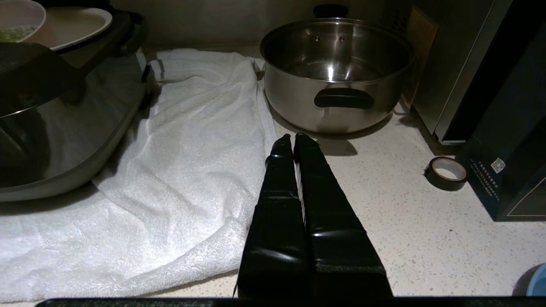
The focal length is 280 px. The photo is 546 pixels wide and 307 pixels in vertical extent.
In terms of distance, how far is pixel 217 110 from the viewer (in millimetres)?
518

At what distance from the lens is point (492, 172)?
355 mm

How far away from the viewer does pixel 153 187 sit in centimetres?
38.7

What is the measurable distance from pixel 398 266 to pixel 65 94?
1.363 feet

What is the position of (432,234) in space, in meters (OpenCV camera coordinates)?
(0.193, 0.100, 0.334)

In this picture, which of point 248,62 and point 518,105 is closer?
point 518,105

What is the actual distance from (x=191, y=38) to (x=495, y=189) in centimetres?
64.8

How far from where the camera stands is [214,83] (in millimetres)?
576

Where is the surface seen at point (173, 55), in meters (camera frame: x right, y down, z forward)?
(-0.230, -0.222, 0.632)

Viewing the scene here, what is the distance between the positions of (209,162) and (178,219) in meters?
0.103

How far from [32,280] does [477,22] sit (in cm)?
58.5

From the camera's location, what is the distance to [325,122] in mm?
427

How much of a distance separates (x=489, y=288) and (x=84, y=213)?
485mm

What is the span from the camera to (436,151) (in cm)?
42.9

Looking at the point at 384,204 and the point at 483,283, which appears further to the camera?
the point at 384,204

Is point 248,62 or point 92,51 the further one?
point 248,62

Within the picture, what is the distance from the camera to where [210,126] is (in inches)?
19.06

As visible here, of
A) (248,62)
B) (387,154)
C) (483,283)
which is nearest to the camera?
(483,283)

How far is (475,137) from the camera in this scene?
0.377 m

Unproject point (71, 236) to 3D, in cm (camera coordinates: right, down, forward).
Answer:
(-25.0, 10.4, 33.7)

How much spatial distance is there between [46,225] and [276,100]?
0.361m

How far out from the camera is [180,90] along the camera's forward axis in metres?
0.556

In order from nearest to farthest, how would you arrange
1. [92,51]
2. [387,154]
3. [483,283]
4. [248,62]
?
[483,283] → [92,51] → [387,154] → [248,62]
